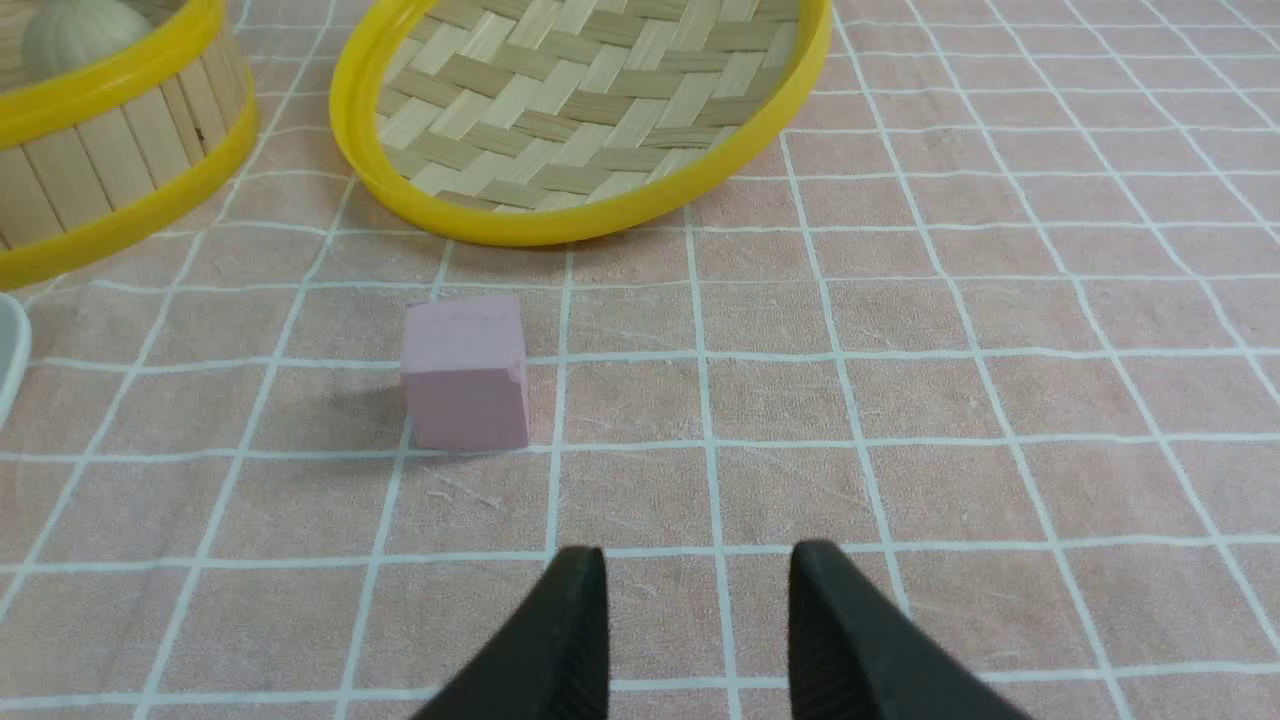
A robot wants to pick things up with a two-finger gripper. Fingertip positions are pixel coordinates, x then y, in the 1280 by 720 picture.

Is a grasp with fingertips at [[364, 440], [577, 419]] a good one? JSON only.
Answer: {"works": true}

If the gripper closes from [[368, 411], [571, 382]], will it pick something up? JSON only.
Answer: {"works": true}

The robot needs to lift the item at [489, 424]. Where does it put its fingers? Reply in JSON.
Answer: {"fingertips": [[382, 403], [561, 388]]}

